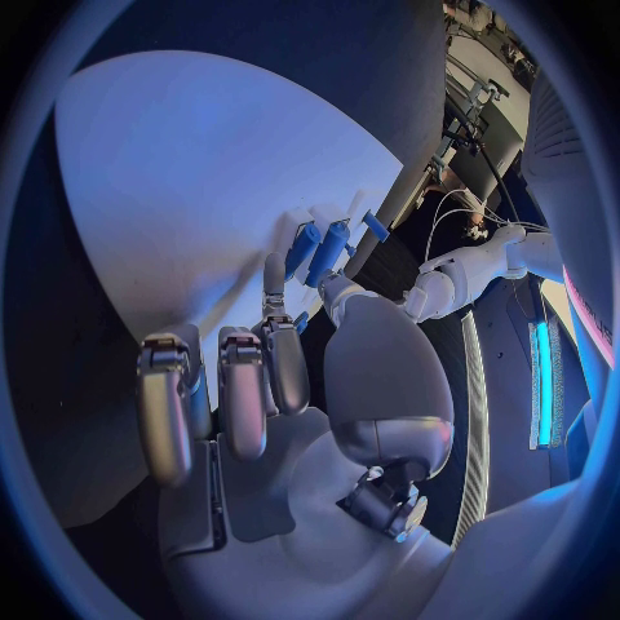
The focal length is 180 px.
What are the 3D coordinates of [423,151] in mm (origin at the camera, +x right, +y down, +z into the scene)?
(293, -315, 306)

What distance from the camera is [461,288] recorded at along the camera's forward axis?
28.8cm

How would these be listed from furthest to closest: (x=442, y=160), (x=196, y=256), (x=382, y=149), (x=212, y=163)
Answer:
(x=442, y=160), (x=382, y=149), (x=196, y=256), (x=212, y=163)

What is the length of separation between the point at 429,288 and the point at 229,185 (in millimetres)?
375

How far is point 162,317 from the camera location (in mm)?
79

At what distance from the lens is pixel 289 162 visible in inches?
3.35

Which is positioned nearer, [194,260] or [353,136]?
[194,260]

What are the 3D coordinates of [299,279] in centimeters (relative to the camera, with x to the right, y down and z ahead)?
(-0.6, -2.4, 17.2)

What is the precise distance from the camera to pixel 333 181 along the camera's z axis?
129 millimetres

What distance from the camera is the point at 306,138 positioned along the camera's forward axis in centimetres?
8.1

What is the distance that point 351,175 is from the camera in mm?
143

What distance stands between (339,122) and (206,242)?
10.1 cm

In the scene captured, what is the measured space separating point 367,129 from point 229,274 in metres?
0.145

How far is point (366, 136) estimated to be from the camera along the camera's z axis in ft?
0.380

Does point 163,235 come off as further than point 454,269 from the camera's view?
No

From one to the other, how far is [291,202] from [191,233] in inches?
2.62

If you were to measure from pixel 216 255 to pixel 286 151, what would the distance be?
59 millimetres

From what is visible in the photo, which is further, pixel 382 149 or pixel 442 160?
pixel 442 160

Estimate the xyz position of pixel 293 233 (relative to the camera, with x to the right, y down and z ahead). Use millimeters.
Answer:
(-8, -42, 116)

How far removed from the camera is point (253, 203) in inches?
3.42

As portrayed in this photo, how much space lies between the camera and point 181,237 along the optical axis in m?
0.065

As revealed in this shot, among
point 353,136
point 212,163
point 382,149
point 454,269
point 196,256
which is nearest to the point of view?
point 212,163
